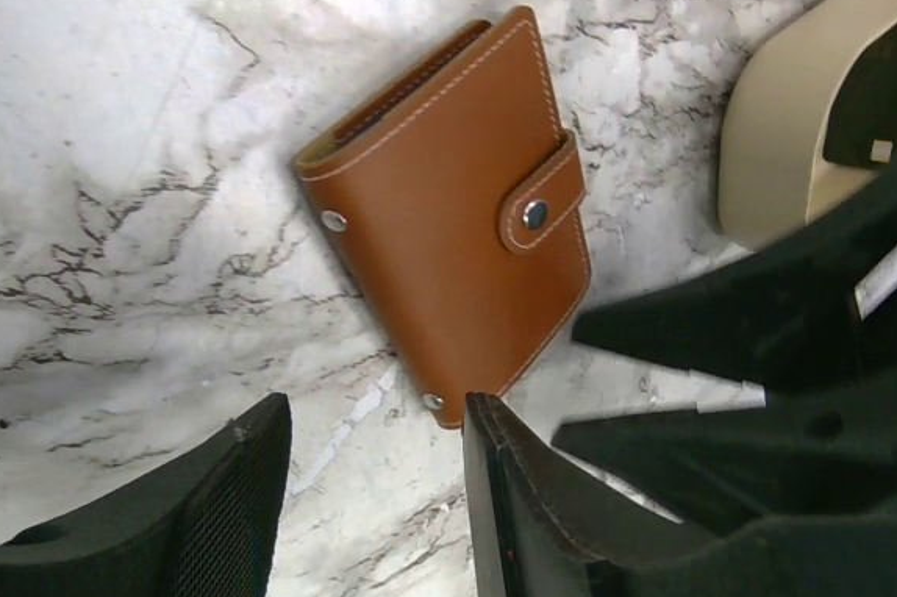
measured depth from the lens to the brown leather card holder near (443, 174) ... 0.176 m
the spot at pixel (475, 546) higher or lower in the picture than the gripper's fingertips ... Lower
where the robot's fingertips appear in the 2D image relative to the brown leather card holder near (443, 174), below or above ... Below
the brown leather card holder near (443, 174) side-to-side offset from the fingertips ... Right: 0.016 m
